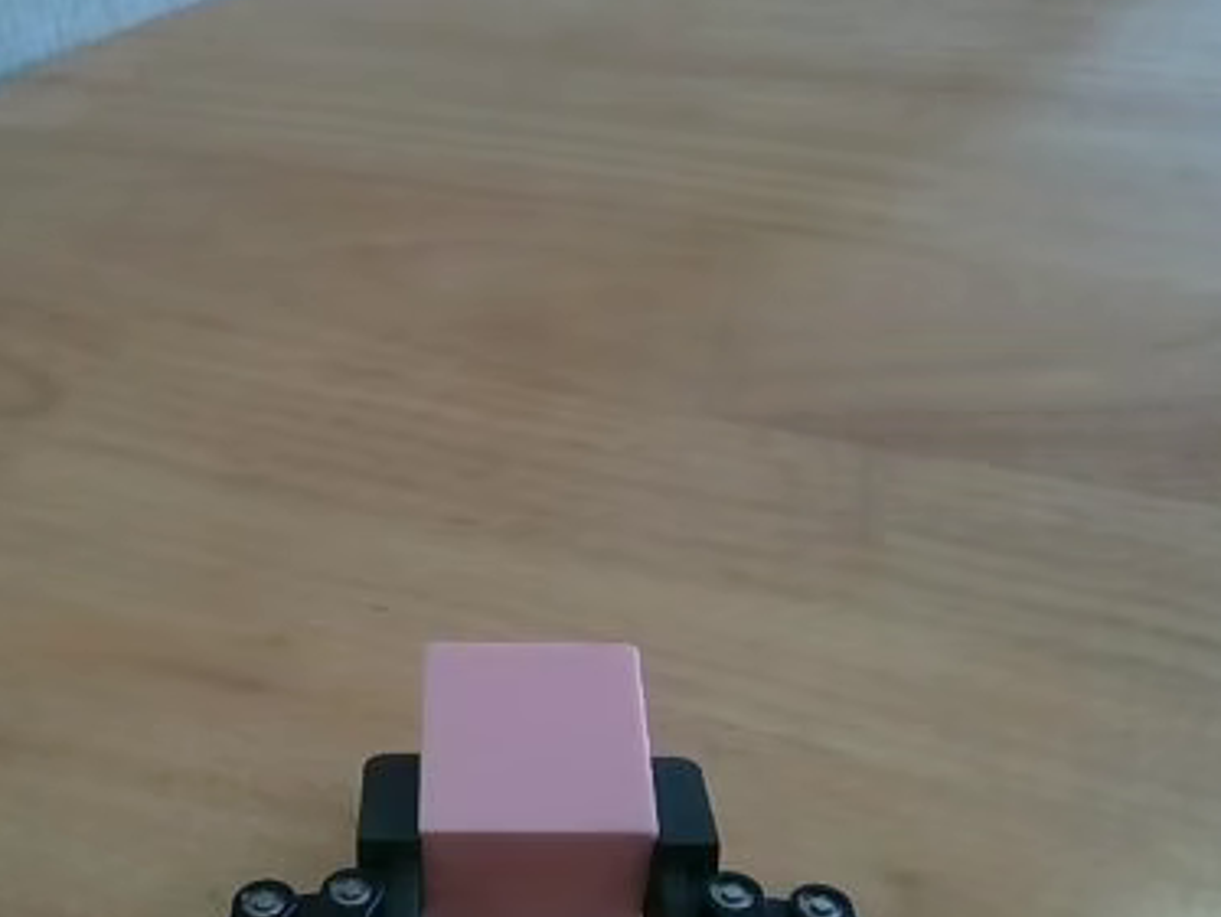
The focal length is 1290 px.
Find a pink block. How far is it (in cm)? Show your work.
Position in the image: (537, 807)
Edges: (422, 794), (651, 794)
Span in pixels = 651 - 422 = 229 px
True span ≈ 2.8 cm
Distance from the camera = focal length * true span / span in pixels = 1290 * 2.8 / 229 = 15.8 cm
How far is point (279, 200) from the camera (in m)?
0.33
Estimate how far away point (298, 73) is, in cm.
38.8
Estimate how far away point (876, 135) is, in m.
0.35
